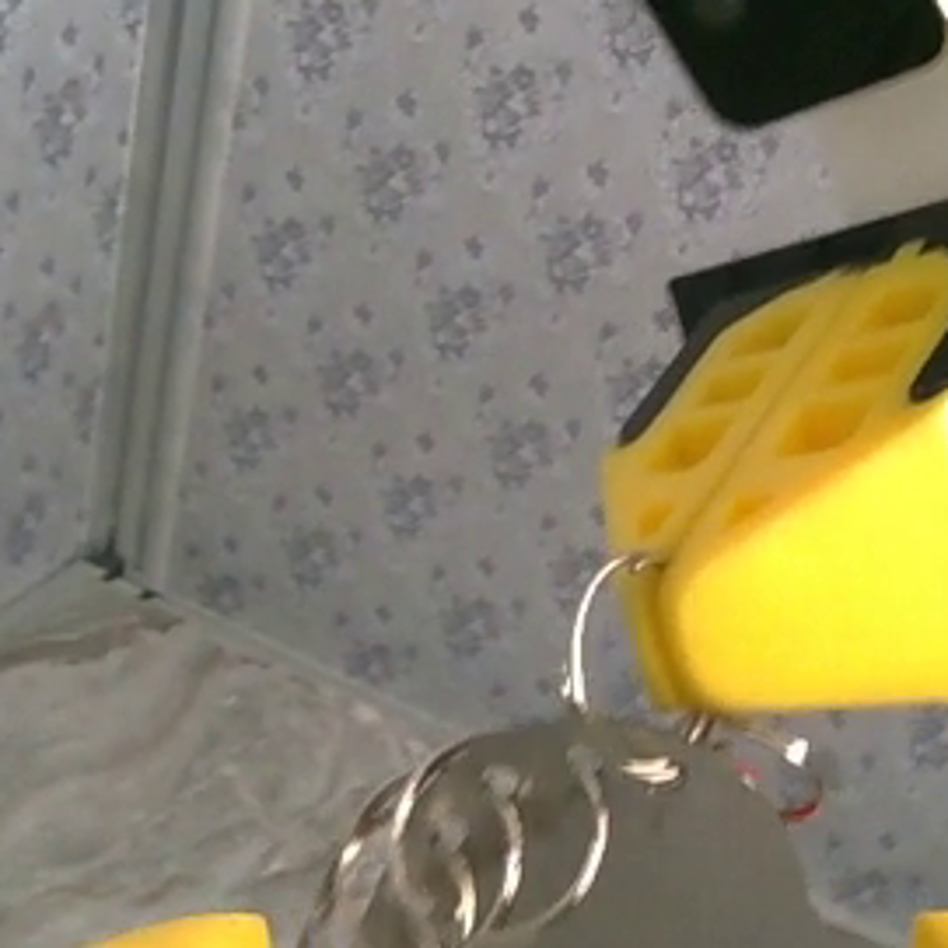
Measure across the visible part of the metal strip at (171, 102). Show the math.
Actual size: about 5.2 cm
Edges: (137, 97), (231, 111)
Apparent size = sqrt((231 - 137)^2 + (111 - 97)^2) = 95 px
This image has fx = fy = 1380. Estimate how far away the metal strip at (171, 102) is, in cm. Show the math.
Distance from the camera = focal length * actual size / apparent size = 1380 * 5.2 / 95 = 75.5 cm
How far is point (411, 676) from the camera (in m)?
0.917
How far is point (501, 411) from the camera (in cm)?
81.5
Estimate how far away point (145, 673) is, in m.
0.809
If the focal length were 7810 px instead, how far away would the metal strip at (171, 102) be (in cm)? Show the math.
Distance from the camera = focal length * actual size / apparent size = 7810 * 5.2 / 95 = 427.5 cm
